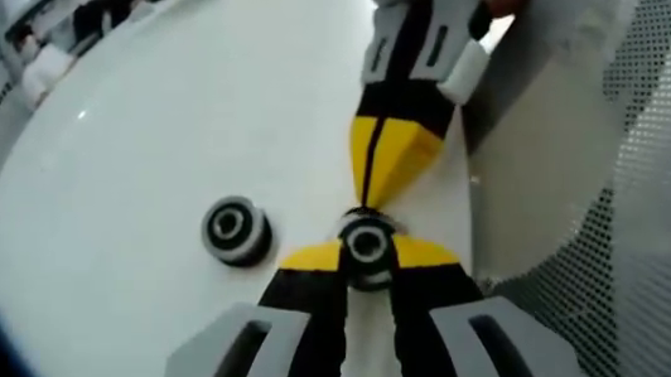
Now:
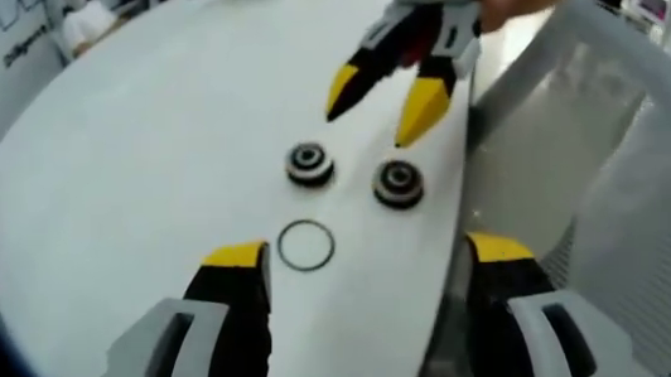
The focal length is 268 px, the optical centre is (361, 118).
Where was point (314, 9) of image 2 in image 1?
[253, 4]
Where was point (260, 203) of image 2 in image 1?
[190, 291]
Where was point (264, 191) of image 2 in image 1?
[191, 272]
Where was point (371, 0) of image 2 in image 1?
out of view
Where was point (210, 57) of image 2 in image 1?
[139, 87]
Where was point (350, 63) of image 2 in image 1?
moved
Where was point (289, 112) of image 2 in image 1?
[214, 147]
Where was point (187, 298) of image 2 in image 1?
on the gripper
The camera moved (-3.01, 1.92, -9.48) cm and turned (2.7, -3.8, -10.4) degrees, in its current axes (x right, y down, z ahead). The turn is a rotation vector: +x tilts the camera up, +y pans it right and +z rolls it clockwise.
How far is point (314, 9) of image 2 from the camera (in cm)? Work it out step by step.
In image 1: (253, 4)
Lens distortion: too large to triangulate
Depth by eye ≈ 58.3 cm
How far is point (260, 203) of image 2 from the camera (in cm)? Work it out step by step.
In image 1: (190, 291)
Lens distortion: too large to triangulate
Depth by eye ≈ 21.3 cm
